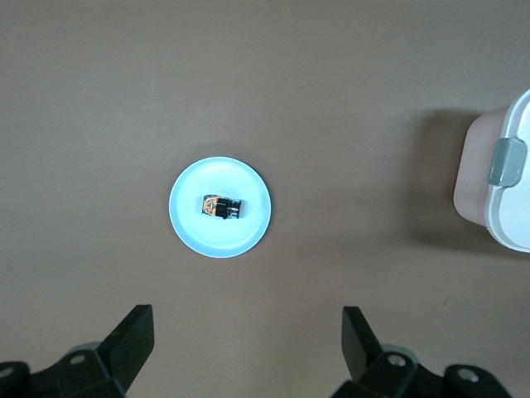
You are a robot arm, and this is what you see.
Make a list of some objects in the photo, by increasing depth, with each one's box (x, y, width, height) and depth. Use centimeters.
- white plastic container: [454, 90, 76, 162], 44.4 cm
- light blue plate: [169, 157, 103, 101], 61.1 cm

